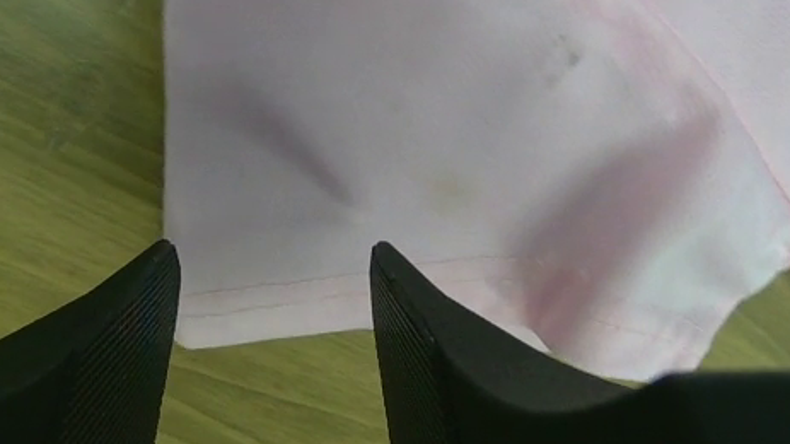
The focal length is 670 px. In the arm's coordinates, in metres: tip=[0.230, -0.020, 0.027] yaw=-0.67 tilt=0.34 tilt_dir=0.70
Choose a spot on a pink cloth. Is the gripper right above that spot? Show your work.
Pink cloth: at (504, 21)
Spot straight below the gripper: (267, 215)
Error right in the picture: about 0.052 m
Error up in the picture: about 0.047 m
Picture right, in the arm's axes = (cos(yaw), sin(yaw)) = (cos(-0.67), sin(-0.67)) = (0.784, -0.621)
Picture up, in the arm's axes = (-sin(yaw), cos(yaw)) = (0.621, 0.784)
Move = error right * picture right + error up * picture up = 0.052 * (0.784, -0.621) + 0.047 * (0.621, 0.784) = (0.070, 0.005) m
New position = tip + move = (0.230, -0.020) + (0.070, 0.005) = (0.300, -0.015) m
Distance to move = sqrt(0.070^2 + 0.005^2) = 0.070 m
Lined up (within 0.02 m)? 0.070 >= 0.02, so no
